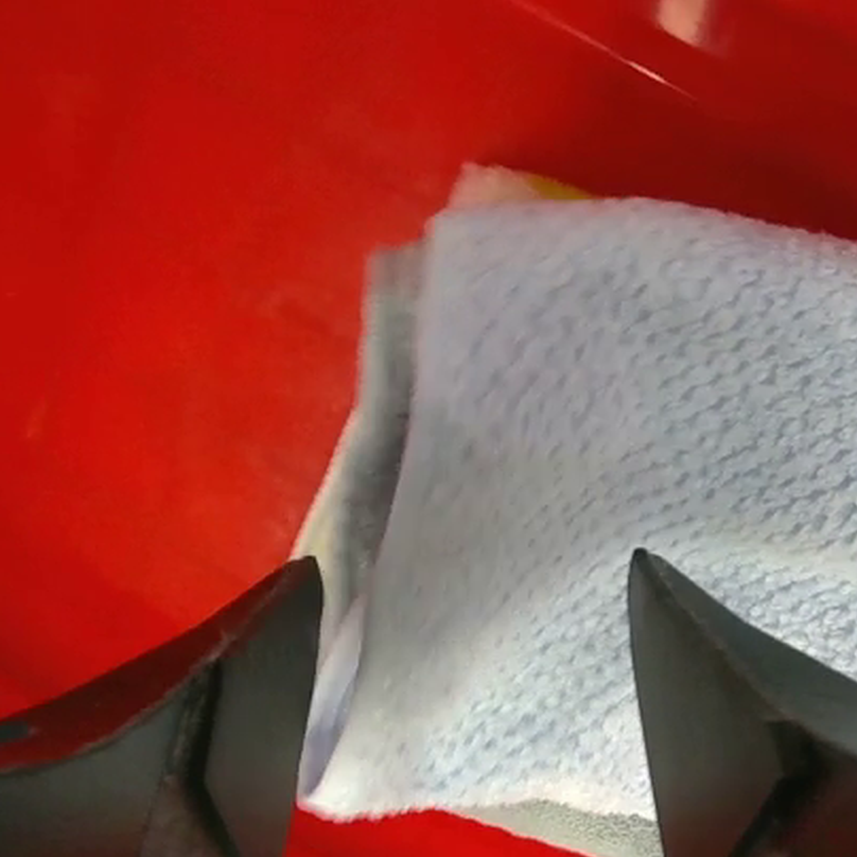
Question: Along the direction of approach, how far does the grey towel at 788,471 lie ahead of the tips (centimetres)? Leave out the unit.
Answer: 1.3

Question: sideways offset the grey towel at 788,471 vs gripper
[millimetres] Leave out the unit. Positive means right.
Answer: 56

